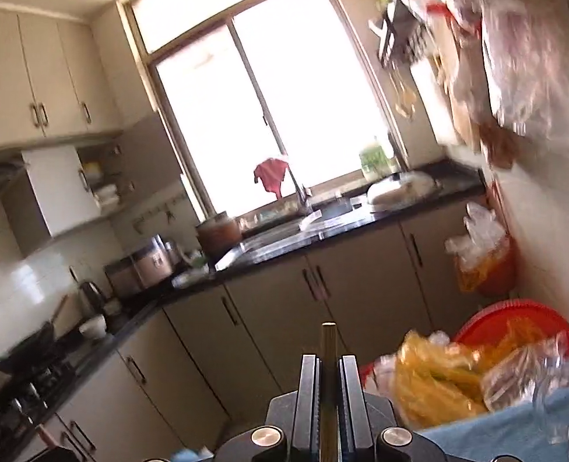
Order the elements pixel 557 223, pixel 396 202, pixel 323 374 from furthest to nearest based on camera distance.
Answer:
pixel 396 202 > pixel 557 223 > pixel 323 374

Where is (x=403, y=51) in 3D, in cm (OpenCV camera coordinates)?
(49.1, -80.0, 136.4)

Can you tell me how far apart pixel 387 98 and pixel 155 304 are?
4.713 feet

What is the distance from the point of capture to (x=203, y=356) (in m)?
1.592

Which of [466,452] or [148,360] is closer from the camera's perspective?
[466,452]

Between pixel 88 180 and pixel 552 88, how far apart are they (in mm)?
2006

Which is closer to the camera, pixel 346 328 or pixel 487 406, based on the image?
pixel 487 406

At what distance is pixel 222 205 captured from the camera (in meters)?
2.085

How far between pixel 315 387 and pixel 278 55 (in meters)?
1.969

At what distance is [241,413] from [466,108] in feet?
5.499

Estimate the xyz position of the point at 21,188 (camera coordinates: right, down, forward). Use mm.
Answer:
(-1229, -238, 1336)

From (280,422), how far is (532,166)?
32.68 inches

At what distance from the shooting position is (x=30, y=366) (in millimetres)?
1037

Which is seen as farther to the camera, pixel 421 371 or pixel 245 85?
pixel 245 85

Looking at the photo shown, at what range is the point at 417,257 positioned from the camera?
124.7 centimetres

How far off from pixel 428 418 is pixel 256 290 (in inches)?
36.83

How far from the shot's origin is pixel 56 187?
1.464 metres

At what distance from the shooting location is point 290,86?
5.970 feet

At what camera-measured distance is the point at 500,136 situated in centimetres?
72.6

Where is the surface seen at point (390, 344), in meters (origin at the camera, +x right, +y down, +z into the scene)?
(0.432, 0.459, 1.367)

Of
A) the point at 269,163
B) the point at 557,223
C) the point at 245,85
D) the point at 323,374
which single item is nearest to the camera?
the point at 323,374

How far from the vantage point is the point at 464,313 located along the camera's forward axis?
126.0 centimetres

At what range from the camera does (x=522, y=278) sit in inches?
37.19
